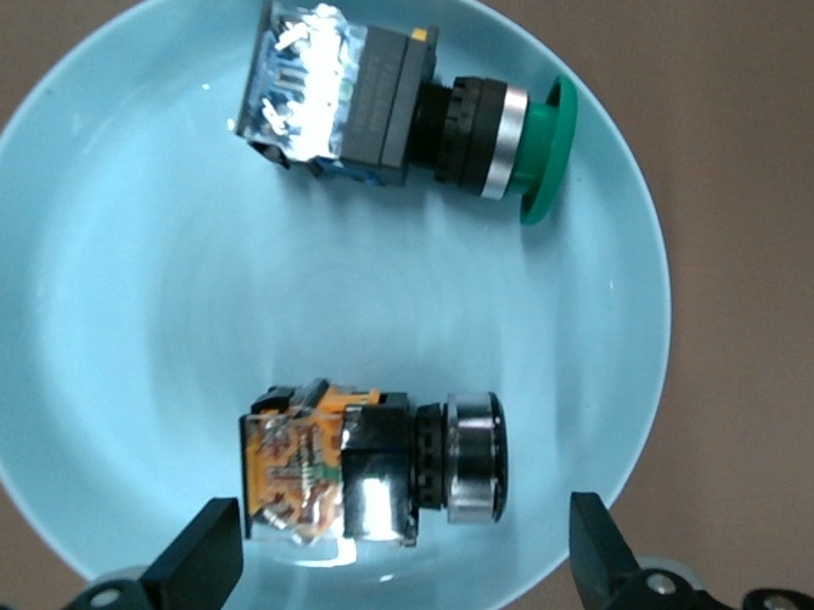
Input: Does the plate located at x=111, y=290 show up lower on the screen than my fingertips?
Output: no
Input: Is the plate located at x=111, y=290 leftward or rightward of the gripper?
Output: left
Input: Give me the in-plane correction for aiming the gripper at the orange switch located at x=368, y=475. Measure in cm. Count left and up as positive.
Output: 0.8, 2.0
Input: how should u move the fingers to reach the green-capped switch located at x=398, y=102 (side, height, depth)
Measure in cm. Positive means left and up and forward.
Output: 0.0, 11.1, -2.3
